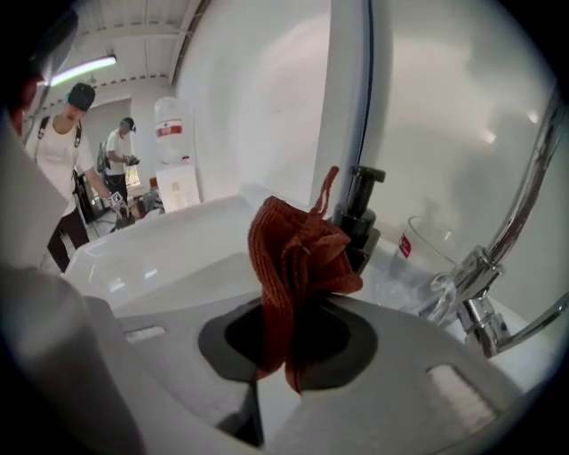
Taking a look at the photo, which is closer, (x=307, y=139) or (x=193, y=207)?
(x=307, y=139)

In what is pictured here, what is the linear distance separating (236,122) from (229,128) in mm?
53

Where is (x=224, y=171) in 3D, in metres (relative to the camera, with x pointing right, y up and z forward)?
(-0.269, 0.227, 0.521)

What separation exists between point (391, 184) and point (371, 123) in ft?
0.524

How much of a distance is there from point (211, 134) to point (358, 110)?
2.122 ft

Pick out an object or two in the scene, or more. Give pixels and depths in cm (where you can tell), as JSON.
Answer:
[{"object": "bunched rust-red cloth", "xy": [298, 259], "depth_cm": 8.1}, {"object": "black pump soap dispenser", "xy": [360, 216]}, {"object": "clear glass", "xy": [426, 260]}]

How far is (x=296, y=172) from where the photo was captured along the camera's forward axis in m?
0.267

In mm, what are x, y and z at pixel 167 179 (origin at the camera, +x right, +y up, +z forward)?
(-798, 293, 692)

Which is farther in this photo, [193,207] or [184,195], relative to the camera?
[184,195]

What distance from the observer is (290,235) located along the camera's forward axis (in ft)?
0.290

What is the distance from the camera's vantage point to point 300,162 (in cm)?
25.0

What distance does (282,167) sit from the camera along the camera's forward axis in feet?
0.948

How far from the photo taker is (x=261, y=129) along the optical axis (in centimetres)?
29.4

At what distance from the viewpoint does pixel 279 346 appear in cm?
7.2

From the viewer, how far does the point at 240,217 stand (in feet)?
1.113

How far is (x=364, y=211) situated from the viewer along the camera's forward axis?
0.139 m

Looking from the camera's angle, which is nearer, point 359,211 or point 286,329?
point 286,329

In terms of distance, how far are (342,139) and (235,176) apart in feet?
1.243
